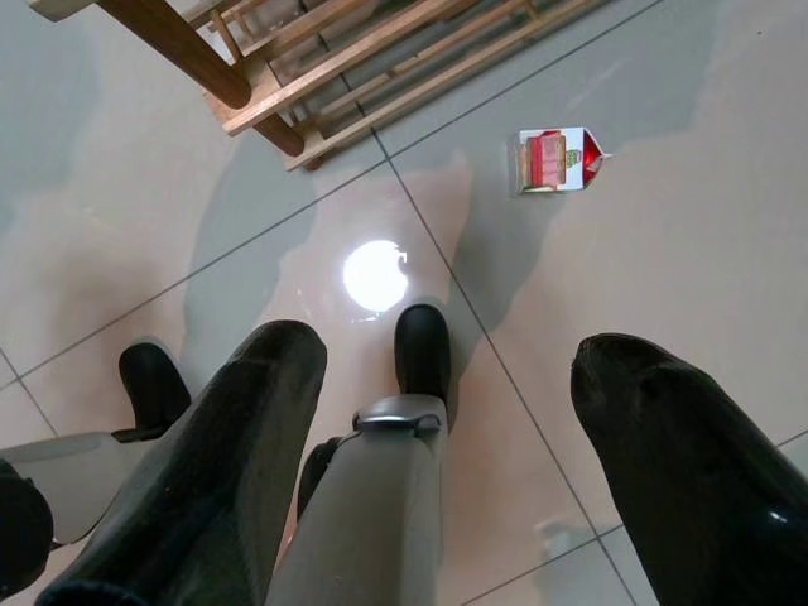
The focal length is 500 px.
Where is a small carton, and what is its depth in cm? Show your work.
Location: (553, 158)
Edges: (514, 161), (603, 158)
Size in pixels = √((603 - 514)² + (161 - 158)²) = 89 px
Real size ≈ 10.3 cm
Depth = focal length · real size / size in pixels = 500 · 10.3 / 89 = 57.9 cm
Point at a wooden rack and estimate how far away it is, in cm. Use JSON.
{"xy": [279, 89], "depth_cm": 37.3}
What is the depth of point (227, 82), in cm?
35.0
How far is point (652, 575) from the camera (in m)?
0.078
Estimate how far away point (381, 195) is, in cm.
66.1
